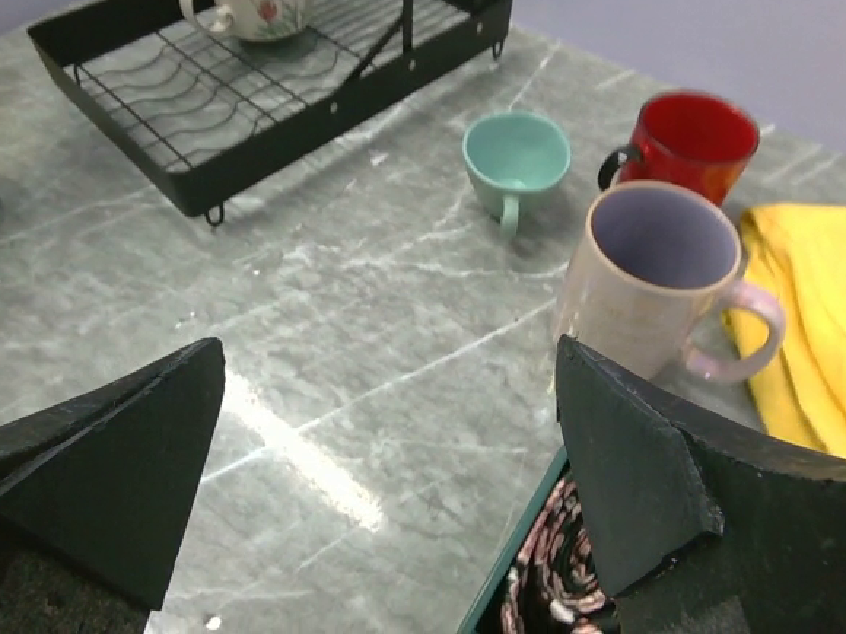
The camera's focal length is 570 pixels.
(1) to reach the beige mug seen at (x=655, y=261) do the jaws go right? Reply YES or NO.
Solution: YES
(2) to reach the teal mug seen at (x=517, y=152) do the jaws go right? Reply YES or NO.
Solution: YES
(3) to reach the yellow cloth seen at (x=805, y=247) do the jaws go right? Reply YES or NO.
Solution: YES
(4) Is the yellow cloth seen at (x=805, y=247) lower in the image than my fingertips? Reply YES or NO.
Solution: NO
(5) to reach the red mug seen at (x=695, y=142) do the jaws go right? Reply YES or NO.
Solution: YES
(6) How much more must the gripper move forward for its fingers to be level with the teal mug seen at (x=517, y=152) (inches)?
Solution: 12.7 in
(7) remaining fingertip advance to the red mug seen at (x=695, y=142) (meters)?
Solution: 0.314 m
